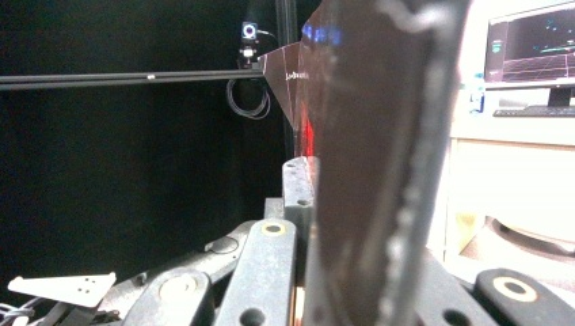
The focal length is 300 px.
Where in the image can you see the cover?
[366,169]

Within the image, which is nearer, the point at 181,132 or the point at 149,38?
the point at 149,38

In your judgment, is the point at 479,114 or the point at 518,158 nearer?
the point at 518,158

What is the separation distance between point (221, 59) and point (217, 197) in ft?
2.405

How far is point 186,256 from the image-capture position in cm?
159.8

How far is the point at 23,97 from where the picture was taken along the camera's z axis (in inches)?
39.33

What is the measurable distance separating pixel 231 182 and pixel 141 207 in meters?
0.485

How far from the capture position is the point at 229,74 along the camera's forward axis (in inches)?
56.01

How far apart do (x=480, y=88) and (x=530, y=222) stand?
0.620 metres

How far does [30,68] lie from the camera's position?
997 millimetres

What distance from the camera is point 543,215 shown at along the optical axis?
1.177 meters

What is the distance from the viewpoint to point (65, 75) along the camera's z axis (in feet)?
3.318

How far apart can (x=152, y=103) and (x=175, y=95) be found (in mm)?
112

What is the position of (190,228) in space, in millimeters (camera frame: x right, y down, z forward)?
(-512, 352, 1570)

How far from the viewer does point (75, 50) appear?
1066 millimetres

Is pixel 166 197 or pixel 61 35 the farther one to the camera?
pixel 166 197

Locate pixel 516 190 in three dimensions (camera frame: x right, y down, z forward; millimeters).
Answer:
(961, 117, 1224)

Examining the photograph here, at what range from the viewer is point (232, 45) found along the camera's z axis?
1475mm
